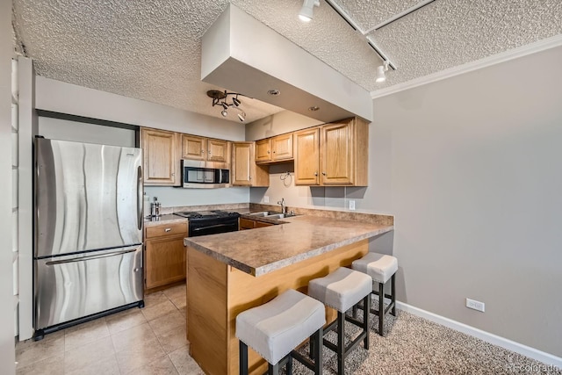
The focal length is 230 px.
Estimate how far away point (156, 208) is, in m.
3.452
